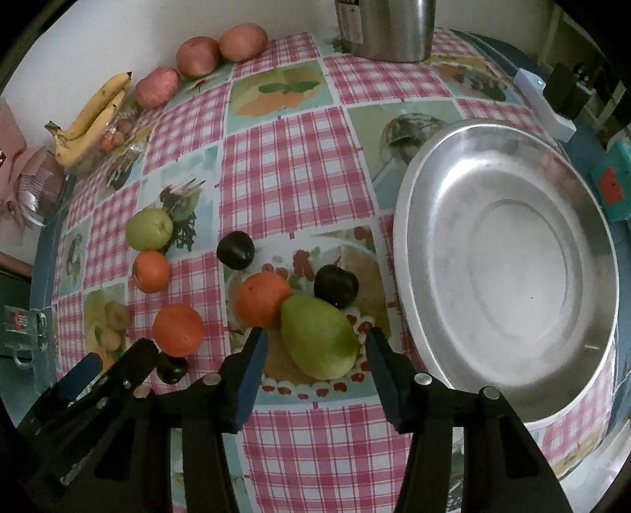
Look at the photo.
The green pear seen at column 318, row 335 stays put; if you carried the steel plate seen at column 507, row 269 there, would you move it right or left across the image? Answer: left
To get to the steel plate seen at column 507, row 269, must the orange seen at column 261, row 294 move right or left in the picture? Answer: right
Is the green pear too wide to fit in the gripper, which opens to 9cm? (yes/no) Answer: no
